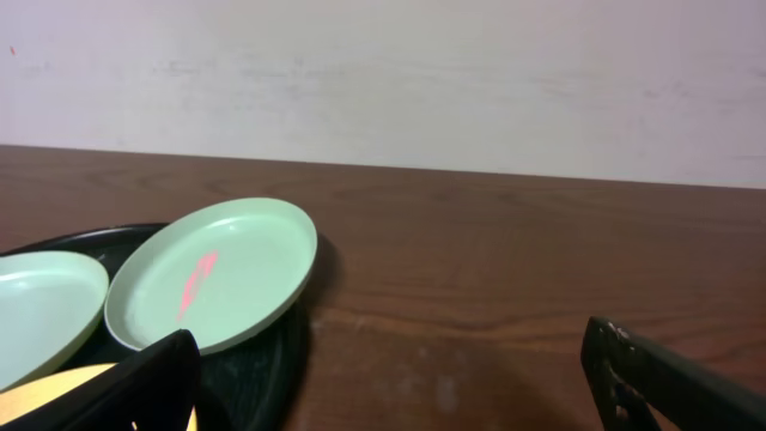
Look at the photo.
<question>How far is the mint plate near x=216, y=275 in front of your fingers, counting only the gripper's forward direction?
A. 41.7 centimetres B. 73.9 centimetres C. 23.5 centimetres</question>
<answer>C. 23.5 centimetres</answer>
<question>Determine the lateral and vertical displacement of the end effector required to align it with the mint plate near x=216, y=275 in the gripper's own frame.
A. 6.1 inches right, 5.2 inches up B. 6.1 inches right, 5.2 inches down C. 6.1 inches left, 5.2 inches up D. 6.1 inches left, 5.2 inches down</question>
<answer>D. 6.1 inches left, 5.2 inches down</answer>
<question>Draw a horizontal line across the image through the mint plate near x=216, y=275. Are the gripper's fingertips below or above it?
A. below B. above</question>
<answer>A. below</answer>
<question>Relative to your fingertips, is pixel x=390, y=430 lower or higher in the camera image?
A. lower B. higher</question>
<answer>A. lower</answer>
